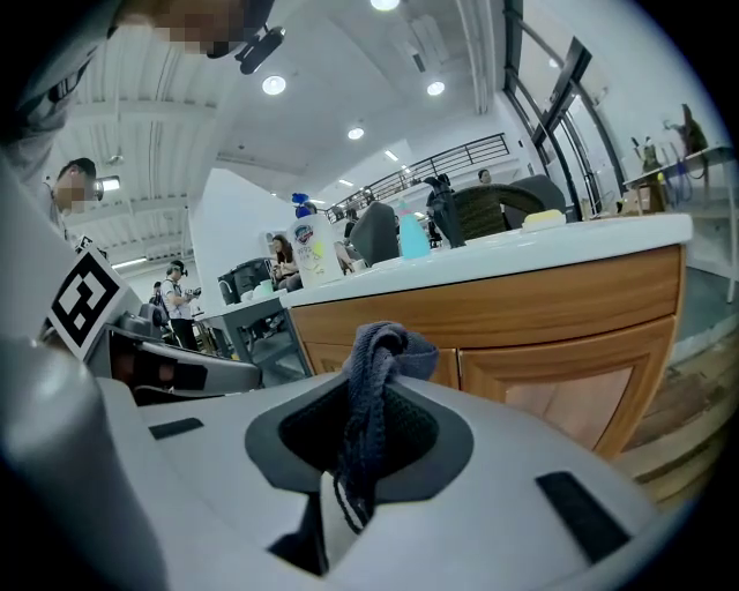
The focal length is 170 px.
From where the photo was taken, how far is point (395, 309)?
0.652 ft

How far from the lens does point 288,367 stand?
1.260 meters

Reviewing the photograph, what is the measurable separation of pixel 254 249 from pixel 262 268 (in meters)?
1.146

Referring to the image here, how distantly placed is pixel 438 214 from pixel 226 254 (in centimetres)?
351.8

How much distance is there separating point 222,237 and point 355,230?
3139 millimetres

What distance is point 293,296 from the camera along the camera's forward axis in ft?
0.983

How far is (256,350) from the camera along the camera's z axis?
1.055 meters

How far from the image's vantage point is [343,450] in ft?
0.273

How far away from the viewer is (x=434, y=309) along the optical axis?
17.4 cm

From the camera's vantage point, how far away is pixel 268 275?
245.0 cm

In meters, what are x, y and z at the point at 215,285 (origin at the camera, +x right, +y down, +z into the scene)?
(-2.486, -0.080, 2.326)

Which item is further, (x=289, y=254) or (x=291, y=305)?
(x=289, y=254)

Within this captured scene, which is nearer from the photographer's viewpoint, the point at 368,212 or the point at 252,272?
the point at 368,212

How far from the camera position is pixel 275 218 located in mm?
3798

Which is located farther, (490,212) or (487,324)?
(490,212)

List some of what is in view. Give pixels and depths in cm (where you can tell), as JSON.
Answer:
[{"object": "cabinet doors", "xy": [555, 375]}, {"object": "cloth", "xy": [378, 367], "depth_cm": 9.2}]

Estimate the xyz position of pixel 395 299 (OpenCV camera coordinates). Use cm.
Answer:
(3.2, 1.0, 19.5)

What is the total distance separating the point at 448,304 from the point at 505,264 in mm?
64
